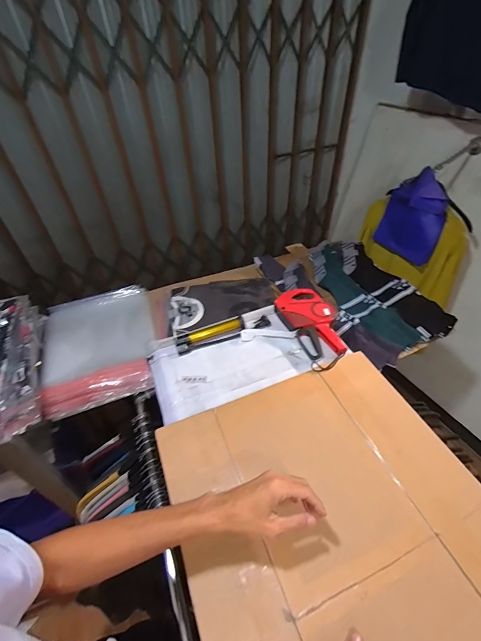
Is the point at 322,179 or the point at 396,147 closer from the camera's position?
the point at 396,147

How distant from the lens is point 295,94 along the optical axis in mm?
1640

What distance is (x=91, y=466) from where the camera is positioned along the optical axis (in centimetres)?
90.0

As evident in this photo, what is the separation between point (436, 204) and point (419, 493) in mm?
1054

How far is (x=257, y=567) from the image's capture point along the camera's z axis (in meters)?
0.486

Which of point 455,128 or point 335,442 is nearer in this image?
point 335,442

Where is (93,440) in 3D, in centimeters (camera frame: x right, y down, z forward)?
(-43.0, 34.9, 92.7)

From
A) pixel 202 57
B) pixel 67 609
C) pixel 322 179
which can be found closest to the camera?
pixel 67 609

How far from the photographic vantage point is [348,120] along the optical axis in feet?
5.743

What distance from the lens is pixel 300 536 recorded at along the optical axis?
1.668 feet

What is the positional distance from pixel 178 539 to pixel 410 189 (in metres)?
1.318

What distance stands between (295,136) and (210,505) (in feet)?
6.151

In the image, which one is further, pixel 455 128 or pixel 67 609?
pixel 455 128

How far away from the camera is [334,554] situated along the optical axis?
49.4 centimetres

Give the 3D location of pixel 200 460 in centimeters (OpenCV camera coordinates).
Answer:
(-7.5, 26.2, 59.4)

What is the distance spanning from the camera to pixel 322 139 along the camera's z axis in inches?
71.95

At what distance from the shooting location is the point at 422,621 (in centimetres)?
43.5

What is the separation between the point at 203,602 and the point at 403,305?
36.24 inches

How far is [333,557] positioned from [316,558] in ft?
0.087

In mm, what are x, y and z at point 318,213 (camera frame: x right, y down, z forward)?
(530, -728, 2149)

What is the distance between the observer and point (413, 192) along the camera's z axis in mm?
1176

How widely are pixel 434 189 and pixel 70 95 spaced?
1563 millimetres

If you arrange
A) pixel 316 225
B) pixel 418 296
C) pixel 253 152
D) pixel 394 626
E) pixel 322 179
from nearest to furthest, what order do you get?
pixel 394 626 < pixel 418 296 < pixel 253 152 < pixel 322 179 < pixel 316 225
